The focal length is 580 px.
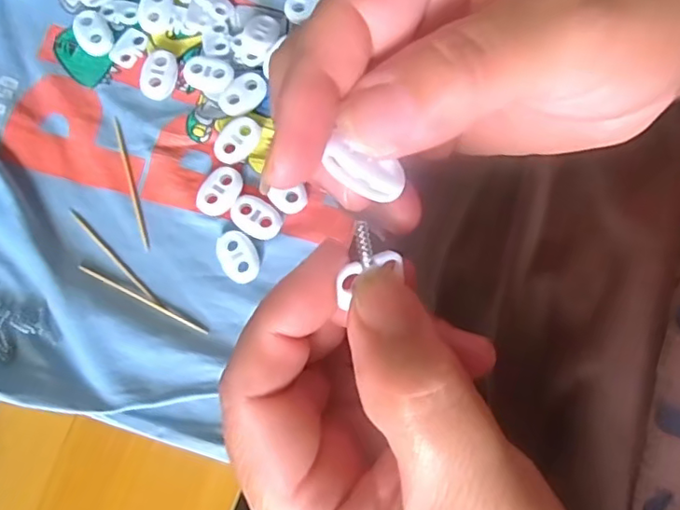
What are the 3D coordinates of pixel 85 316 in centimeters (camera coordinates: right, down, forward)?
(-10.3, 2.5, 23.4)

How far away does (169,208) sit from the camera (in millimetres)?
249

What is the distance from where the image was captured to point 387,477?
0.134 meters

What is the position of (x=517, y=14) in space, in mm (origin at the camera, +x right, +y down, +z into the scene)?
(38, -52, 126)

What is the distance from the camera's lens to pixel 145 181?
25.0 cm

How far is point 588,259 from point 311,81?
0.122 m

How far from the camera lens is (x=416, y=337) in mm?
131

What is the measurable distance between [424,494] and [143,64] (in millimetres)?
221

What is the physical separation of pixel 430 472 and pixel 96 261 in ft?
0.578

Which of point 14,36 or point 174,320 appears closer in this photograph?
point 174,320

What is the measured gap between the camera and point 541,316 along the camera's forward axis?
7.50 inches

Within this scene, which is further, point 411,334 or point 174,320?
point 174,320

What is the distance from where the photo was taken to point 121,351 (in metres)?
0.233

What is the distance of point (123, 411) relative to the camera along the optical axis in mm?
228

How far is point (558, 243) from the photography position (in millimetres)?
203

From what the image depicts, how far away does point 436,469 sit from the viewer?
4.85 inches

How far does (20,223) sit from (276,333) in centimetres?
16.4

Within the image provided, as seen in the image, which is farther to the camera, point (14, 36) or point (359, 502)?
point (14, 36)

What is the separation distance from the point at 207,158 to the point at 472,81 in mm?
155

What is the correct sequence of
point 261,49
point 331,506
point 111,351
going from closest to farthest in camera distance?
point 331,506
point 111,351
point 261,49

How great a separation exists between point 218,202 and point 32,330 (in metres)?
0.091

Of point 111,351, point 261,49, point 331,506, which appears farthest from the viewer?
point 261,49

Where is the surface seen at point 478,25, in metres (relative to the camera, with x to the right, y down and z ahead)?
(0.030, -0.049, 0.126)
